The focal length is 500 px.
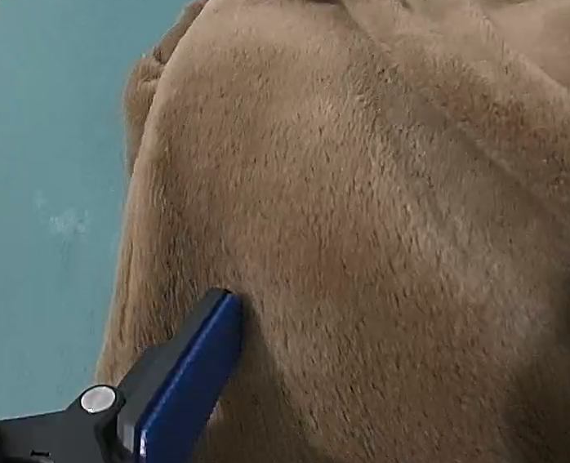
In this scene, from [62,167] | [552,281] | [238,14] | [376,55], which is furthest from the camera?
[62,167]

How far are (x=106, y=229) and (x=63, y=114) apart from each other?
2.66 inches

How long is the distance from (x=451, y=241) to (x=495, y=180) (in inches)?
0.71

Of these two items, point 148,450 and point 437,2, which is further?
point 437,2

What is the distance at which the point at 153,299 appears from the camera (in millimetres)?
125

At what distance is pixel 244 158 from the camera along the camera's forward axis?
12.7cm

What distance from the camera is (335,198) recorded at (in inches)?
4.49

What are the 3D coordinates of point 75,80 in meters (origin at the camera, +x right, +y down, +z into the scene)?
(-0.106, -0.068, 0.223)

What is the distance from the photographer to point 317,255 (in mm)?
113

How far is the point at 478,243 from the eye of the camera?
10.4cm

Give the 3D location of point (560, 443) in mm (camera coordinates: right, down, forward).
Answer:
(56, 50, 91)

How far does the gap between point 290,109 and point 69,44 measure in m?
0.17

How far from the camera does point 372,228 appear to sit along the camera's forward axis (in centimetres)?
11.0

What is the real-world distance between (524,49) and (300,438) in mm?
120

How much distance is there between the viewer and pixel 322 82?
12.7 cm

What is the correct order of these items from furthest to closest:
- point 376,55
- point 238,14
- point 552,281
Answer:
point 238,14 > point 376,55 > point 552,281

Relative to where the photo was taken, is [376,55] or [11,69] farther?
[11,69]

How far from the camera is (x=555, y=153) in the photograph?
99 millimetres

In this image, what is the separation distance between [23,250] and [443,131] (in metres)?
0.18

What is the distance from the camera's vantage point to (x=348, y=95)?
12.3cm

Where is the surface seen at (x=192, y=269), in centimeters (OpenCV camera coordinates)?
(-2.4, 1.0, 12.6)

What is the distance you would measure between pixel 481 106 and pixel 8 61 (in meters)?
0.26
